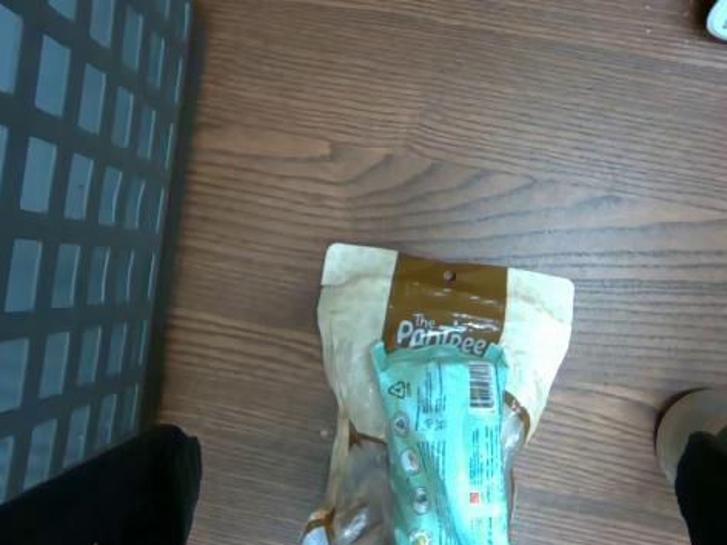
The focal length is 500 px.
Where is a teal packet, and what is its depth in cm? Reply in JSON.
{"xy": [442, 385], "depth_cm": 26.6}
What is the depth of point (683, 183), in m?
0.31
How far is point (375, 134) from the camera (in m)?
0.32
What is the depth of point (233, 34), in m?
0.32
